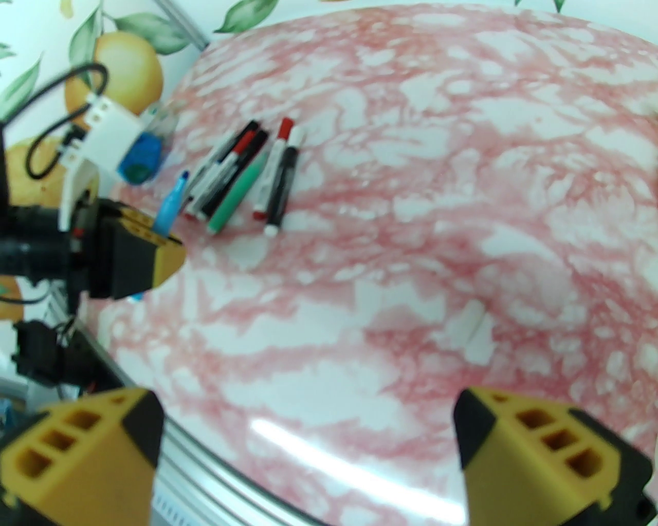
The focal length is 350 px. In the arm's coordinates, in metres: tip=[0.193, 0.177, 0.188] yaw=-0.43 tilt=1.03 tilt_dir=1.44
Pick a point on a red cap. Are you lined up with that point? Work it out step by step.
Red cap: pixel (286, 125)
Where the gripper would land, going straight down: (416, 409)
Offset right in the picture ~ -0.111 m
Offset up in the picture ~ 0.331 m
Picture right, in the arm's axes = (cos(yaw), sin(yaw)) = (cos(-0.43), sin(-0.43)) = (0.909, -0.417)
Picture up, in the arm's axes = (-sin(yaw), cos(yaw)) = (0.417, 0.909)
Move = offset right * picture right + offset up * picture up = -0.111 * (0.909, -0.417) + 0.331 * (0.417, 0.909) = (0.037, 0.347) m
Target = tip + move = (0.193, 0.177) + (0.037, 0.347) = (0.230, 0.524) m
Distance to move = sqrt(0.037**2 + 0.347**2) = 0.349 m
Lined up (within 0.02 m)? 0.349 >= 0.02, so no
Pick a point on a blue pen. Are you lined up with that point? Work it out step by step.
Blue pen: pixel (170, 207)
Where the gripper would land, going straight down: (416, 409)
Offset right in the picture ~ -0.150 m
Offset up in the picture ~ 0.151 m
Picture right, in the arm's axes = (cos(yaw), sin(yaw)) = (cos(-0.43), sin(-0.43)) = (0.909, -0.417)
Picture up, in the arm's axes = (-sin(yaw), cos(yaw)) = (0.417, 0.909)
Move = offset right * picture right + offset up * picture up = -0.150 * (0.909, -0.417) + 0.151 * (0.417, 0.909) = (-0.073, 0.200) m
Target = tip + move = (0.193, 0.177) + (-0.073, 0.200) = (0.120, 0.377) m
Distance to move = sqrt((-0.073)**2 + 0.200**2) = 0.213 m
Lined up (within 0.02 m)? 0.213 >= 0.02, so no
